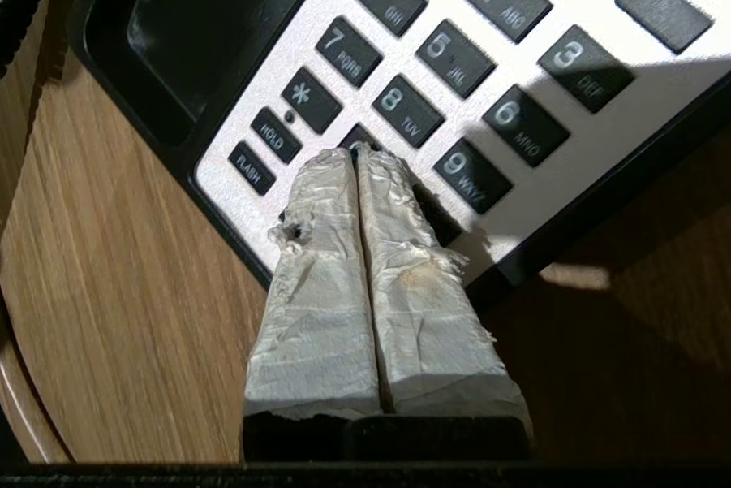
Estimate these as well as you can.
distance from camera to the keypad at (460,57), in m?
0.110 m, roughly.
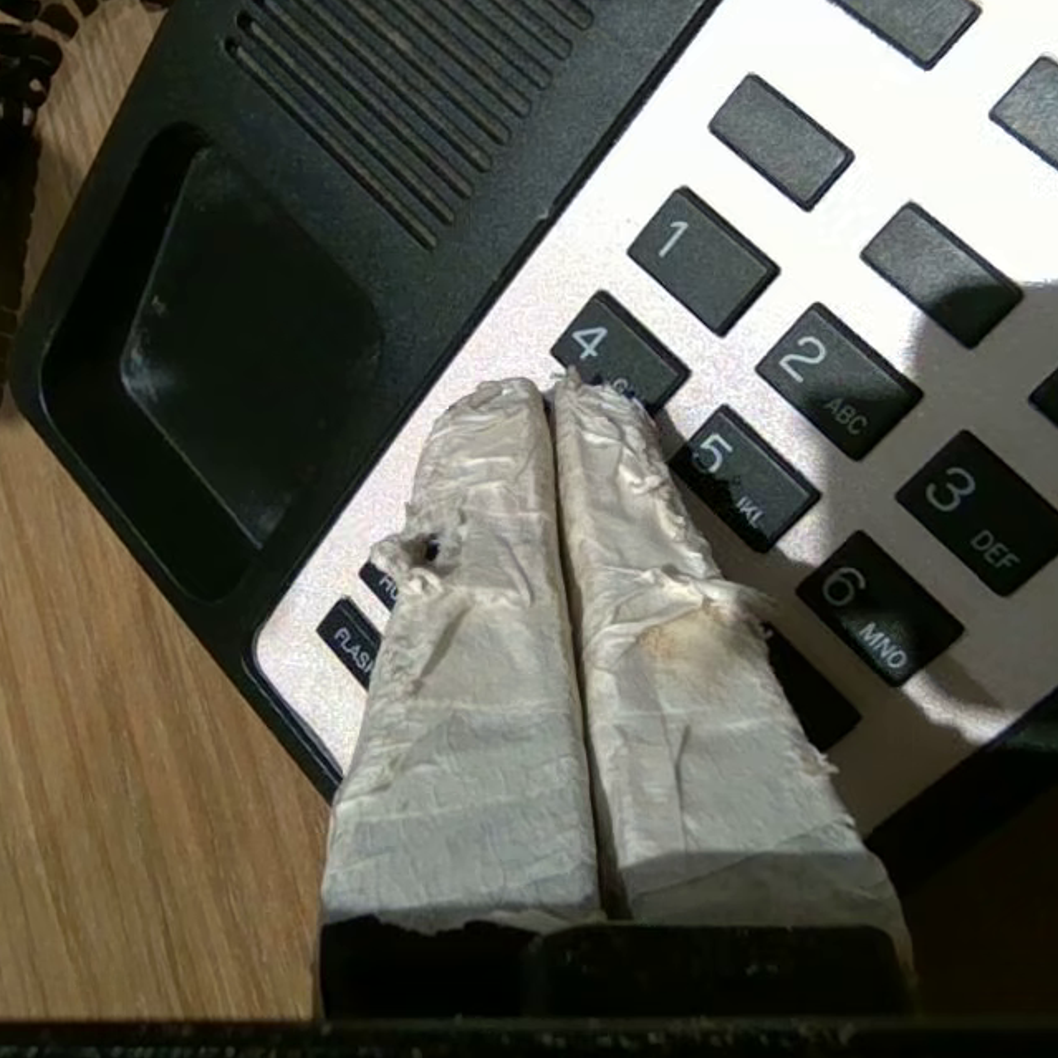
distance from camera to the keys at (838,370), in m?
0.114 m, roughly.
